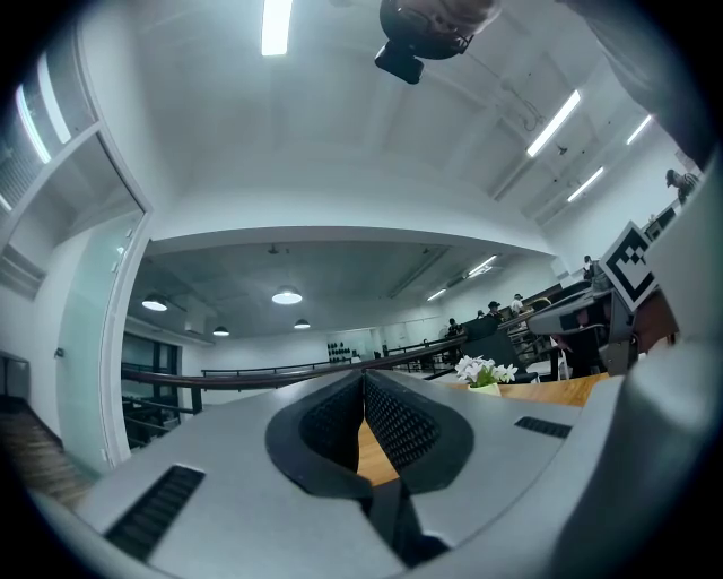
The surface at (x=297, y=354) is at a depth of 603 centimetres.
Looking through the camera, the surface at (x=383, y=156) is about 254 centimetres away.
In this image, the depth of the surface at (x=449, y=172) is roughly 289 centimetres.
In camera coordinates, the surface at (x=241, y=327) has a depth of 545 centimetres.
